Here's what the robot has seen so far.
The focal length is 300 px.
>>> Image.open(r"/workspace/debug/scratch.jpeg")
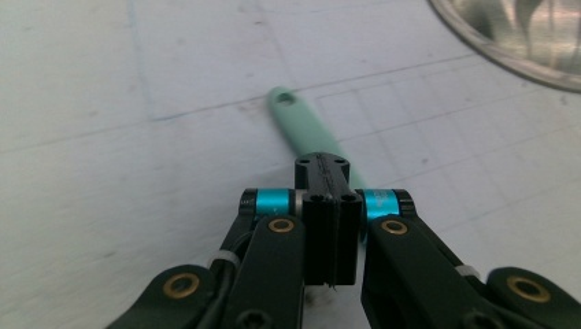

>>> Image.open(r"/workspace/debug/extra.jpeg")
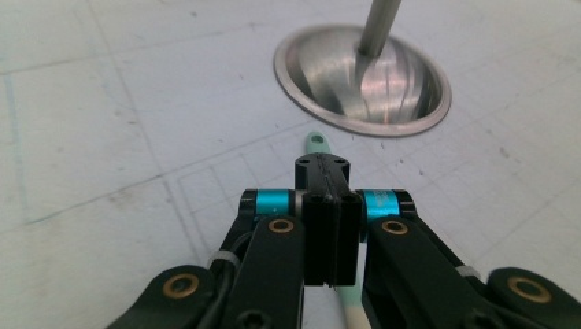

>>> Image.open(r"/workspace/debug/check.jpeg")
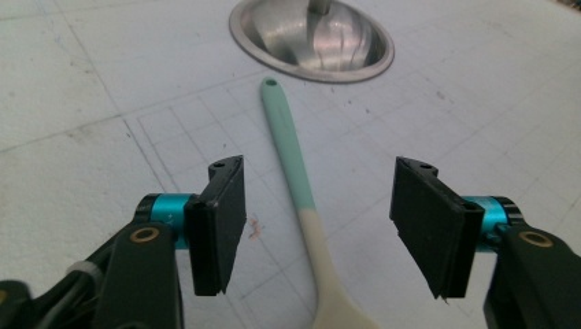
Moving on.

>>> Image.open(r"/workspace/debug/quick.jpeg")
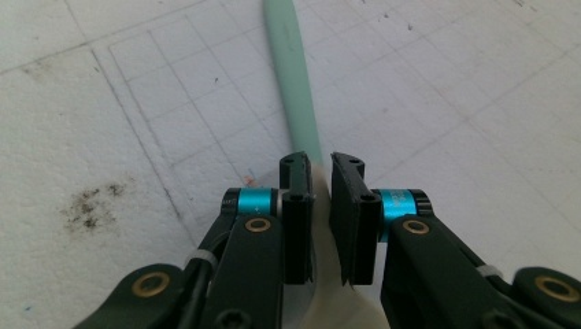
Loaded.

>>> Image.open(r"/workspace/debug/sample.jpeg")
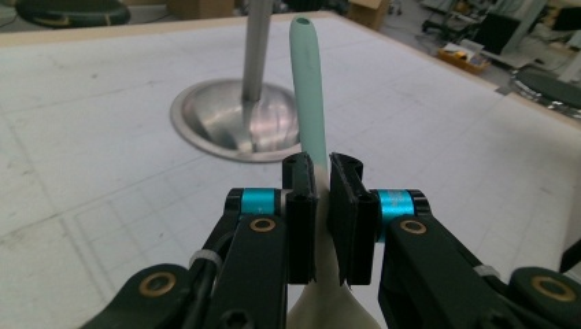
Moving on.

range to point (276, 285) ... 5 centimeters
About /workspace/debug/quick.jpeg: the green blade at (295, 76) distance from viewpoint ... 14 centimeters
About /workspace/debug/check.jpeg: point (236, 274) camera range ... 13 centimeters
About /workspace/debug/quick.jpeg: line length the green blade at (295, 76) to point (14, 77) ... 12 centimeters
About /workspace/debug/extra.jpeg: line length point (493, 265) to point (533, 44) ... 29 centimeters
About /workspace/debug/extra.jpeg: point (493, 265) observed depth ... 16 centimeters
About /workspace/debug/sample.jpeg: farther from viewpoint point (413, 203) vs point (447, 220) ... point (447, 220)
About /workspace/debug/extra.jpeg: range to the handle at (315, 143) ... 20 centimeters
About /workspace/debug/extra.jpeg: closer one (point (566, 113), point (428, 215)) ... point (428, 215)
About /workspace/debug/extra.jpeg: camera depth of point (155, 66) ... 23 centimeters
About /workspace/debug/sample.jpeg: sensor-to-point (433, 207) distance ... 25 centimeters
